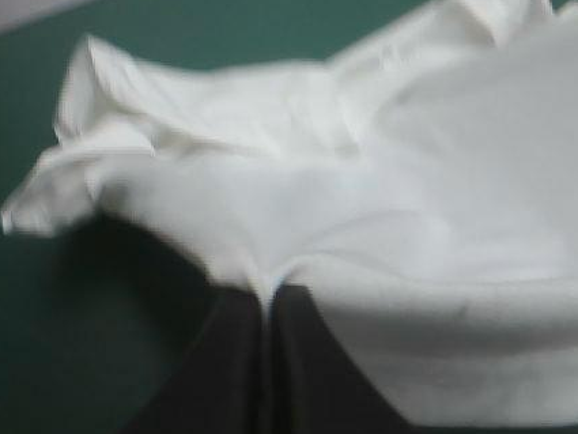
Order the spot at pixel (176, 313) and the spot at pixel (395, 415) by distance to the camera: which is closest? The spot at pixel (395, 415)
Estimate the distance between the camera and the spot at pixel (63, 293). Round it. 48 cm
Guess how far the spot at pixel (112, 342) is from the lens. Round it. 47 cm
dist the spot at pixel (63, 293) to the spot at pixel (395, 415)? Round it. 44 cm
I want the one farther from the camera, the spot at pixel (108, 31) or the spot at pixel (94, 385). The spot at pixel (108, 31)
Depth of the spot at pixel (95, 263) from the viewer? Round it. 49 cm
